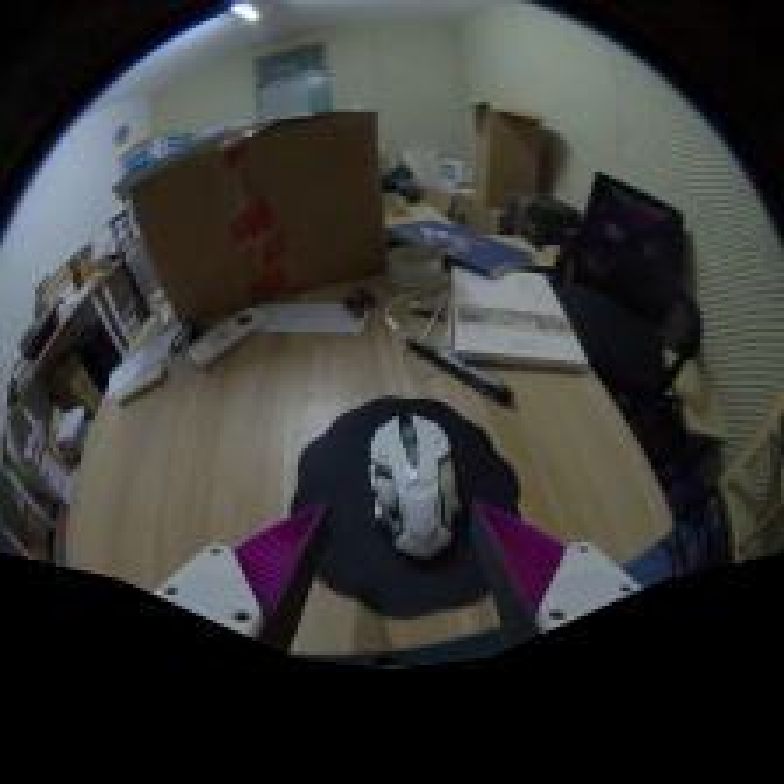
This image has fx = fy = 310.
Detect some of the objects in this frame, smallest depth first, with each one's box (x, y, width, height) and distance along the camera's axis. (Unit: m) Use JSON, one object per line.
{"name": "black mouse pad", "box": [290, 399, 228, 217], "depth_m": 0.210}
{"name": "white computer mouse", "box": [371, 416, 87, 144], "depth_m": 0.228}
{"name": "black pen", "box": [406, 340, 108, 66], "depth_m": 0.341}
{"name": "cardboard box", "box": [130, 112, 255, 214], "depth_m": 0.379}
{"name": "white book", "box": [452, 266, 136, 105], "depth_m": 0.391}
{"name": "white remote control", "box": [189, 308, 73, 60], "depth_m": 0.400}
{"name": "clear plastic container", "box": [385, 245, 59, 49], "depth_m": 0.448}
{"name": "white paper sheet", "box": [259, 304, 109, 32], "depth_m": 0.460}
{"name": "blue book", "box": [385, 220, 147, 60], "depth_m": 0.515}
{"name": "cardboard box", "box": [452, 189, 52, 45], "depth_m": 2.048}

